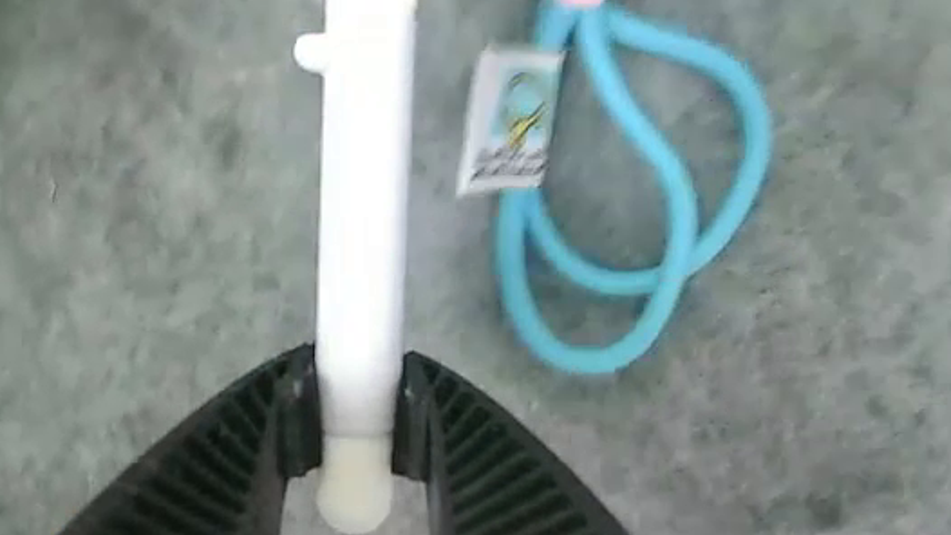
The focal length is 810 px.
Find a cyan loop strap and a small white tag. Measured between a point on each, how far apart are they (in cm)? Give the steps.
Cyan loop strap: at (604, 28), depth ≈ 18.2 cm
Small white tag: at (516, 78), depth ≈ 17.4 cm
Difference in the image plane ≈ 2.4 cm
Depth difference = 18.2 - 17.4 = 0.8 cm
Distance = √(difference in the image plane² + depth difference²) = √(2.4² + 0.8²) = 2.5 cm
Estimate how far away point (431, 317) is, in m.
0.194
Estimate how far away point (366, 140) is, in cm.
12.0
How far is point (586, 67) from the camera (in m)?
0.188
